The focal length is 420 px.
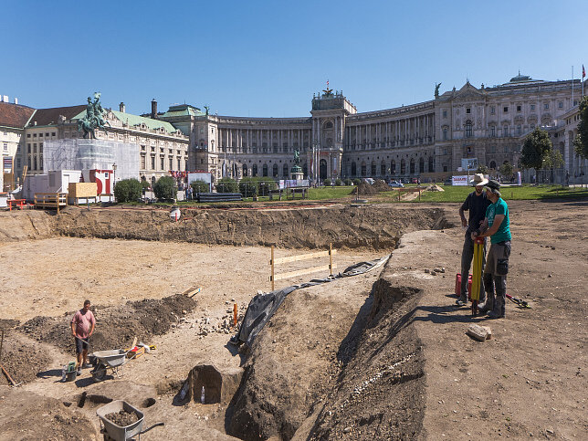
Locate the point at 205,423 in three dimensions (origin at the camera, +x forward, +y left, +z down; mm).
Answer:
(9281, 1968, 4527)

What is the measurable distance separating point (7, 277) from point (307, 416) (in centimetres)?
2154

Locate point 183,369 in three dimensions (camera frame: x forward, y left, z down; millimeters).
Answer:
(11789, 3121, 4222)

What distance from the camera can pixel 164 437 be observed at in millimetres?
8602

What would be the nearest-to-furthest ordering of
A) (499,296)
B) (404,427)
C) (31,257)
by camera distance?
1. (404,427)
2. (499,296)
3. (31,257)

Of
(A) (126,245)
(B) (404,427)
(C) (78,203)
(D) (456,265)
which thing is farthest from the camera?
(C) (78,203)

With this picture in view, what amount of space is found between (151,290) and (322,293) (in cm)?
1102

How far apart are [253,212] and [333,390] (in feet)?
92.2

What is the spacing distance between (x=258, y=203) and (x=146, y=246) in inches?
518

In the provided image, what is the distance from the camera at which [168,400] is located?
1040cm

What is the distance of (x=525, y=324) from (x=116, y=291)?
18278 mm

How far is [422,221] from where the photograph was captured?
3112cm

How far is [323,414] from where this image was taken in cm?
675

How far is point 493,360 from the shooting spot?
621 cm

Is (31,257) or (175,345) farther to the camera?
(31,257)

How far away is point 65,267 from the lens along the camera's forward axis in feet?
83.9

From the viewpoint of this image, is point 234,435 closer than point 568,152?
Yes

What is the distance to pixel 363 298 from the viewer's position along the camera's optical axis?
12555 millimetres

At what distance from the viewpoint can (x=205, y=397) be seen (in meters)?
10.2

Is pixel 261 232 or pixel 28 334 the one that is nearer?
pixel 28 334

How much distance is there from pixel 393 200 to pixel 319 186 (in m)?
34.9

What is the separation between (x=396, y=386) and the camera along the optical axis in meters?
5.98

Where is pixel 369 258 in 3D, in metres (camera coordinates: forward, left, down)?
(27.05, -4.90, 2.50)
